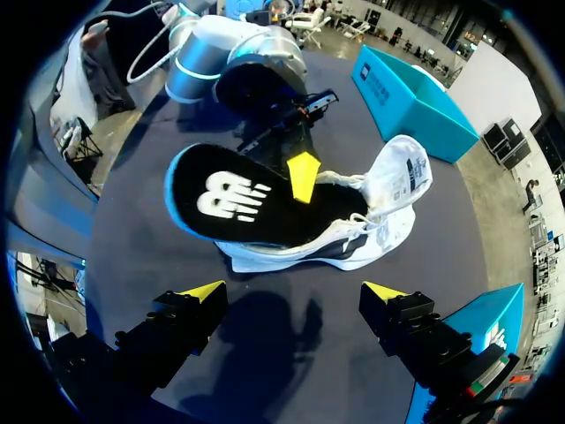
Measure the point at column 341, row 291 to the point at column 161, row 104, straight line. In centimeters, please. 61.3
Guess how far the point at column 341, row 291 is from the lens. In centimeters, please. 24.3
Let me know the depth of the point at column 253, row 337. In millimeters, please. 204
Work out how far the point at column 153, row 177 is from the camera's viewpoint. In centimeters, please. 26.6
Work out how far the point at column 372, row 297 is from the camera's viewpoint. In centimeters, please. 9.0
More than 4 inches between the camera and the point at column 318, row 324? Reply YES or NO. YES
